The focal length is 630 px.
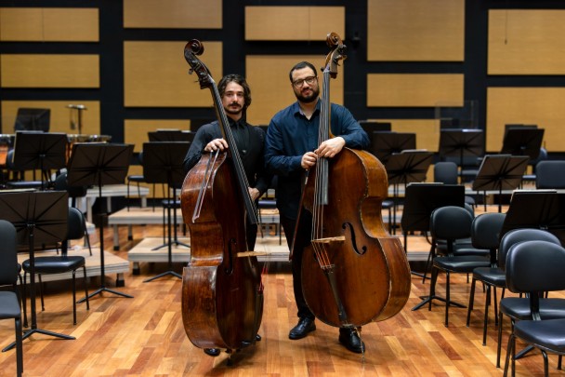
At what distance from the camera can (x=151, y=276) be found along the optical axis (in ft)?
18.4

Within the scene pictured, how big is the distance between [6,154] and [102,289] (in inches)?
120

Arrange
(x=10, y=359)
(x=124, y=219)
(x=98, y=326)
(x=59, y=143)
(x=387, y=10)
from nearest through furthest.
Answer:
(x=10, y=359) → (x=98, y=326) → (x=59, y=143) → (x=124, y=219) → (x=387, y=10)

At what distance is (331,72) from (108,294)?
2747mm

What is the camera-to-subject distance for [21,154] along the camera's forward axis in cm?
535

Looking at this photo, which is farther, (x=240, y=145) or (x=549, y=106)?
(x=549, y=106)

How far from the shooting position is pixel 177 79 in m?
9.20

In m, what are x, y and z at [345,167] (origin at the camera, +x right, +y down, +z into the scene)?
(0.31, -0.10, 3.08)

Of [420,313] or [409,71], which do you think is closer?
[420,313]

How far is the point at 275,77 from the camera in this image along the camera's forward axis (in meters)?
9.20

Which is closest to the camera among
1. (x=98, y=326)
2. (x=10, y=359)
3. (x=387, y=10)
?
(x=10, y=359)

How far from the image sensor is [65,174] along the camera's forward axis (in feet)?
18.3

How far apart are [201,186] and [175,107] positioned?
6.57m

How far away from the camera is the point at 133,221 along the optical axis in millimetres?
6551

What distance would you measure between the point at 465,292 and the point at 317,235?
225cm

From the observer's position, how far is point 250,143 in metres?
3.50

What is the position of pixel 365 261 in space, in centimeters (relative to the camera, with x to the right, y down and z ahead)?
(39, 34, 298)

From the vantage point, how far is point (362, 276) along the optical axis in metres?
3.00

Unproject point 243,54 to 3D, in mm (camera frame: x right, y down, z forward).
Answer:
(-562, -1950, 9188)

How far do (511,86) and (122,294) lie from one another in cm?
677

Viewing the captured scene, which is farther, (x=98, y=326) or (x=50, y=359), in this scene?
(x=98, y=326)

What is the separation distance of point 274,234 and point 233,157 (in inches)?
144

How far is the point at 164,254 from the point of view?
5.54 metres
